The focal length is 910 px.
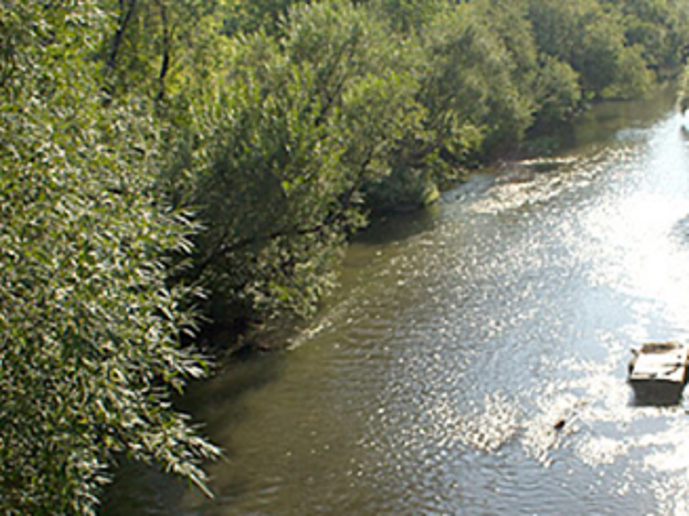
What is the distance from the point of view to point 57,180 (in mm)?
10345

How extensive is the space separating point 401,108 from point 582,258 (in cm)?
733

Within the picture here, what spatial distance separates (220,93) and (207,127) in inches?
68.4

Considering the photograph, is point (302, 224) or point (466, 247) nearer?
point (302, 224)

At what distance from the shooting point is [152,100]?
2391 centimetres

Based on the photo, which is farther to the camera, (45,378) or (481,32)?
(481,32)

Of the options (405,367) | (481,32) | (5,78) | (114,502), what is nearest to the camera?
(5,78)

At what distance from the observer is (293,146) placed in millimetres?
22057

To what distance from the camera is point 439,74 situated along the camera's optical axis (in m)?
39.6

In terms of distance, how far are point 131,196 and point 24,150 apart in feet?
8.44

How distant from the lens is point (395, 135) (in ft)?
88.9

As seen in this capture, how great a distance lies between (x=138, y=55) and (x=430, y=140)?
42.3ft

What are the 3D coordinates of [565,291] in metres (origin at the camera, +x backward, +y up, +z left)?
(-24.38, -0.93, -6.07)

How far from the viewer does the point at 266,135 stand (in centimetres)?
2203

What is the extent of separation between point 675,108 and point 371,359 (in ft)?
160

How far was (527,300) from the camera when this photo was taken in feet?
79.0

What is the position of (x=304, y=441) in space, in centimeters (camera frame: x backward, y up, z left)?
(-1770, -353, 75)

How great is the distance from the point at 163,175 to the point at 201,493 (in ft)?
23.9

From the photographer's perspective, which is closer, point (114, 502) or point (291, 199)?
point (114, 502)

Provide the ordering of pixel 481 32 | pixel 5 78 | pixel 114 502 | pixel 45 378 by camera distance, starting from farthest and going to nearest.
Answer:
pixel 481 32
pixel 114 502
pixel 5 78
pixel 45 378

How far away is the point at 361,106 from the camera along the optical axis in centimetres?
2530

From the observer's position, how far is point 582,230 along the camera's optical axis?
3023 cm

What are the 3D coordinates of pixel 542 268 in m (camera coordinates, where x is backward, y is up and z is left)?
(-26.51, -0.31, -5.89)
